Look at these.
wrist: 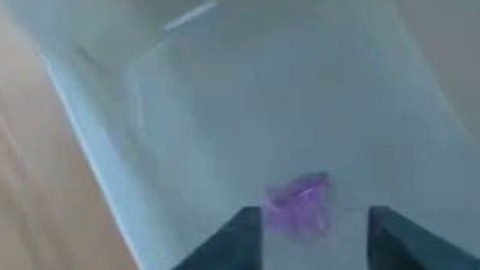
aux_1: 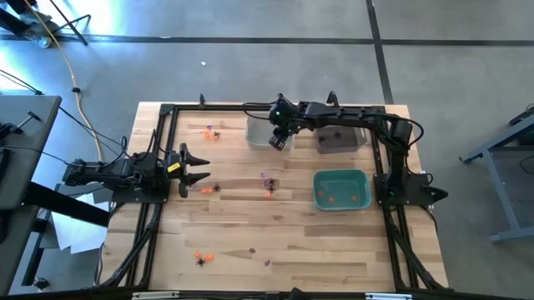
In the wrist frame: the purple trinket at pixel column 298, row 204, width It measures about 2.6 cm.
